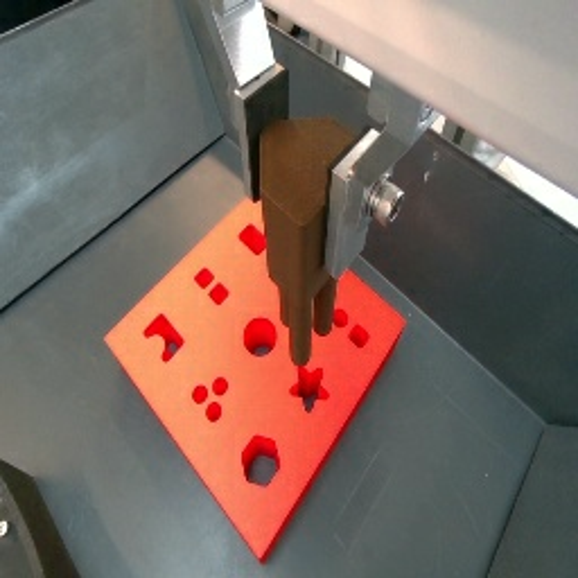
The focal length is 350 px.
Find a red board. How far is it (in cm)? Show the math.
Pixel: (215, 339)
Opposite edges: (158, 285), (336, 442)
Span in pixels = √((336 - 158)² + (442 - 285)²) = 237 px
Physical span ≈ 22.9 cm
Distance = focal length × physical span / span in pixels = 350 × 22.9 / 237 = 33.8 cm
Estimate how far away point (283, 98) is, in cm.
14.3
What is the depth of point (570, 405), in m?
0.357
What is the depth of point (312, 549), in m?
0.330
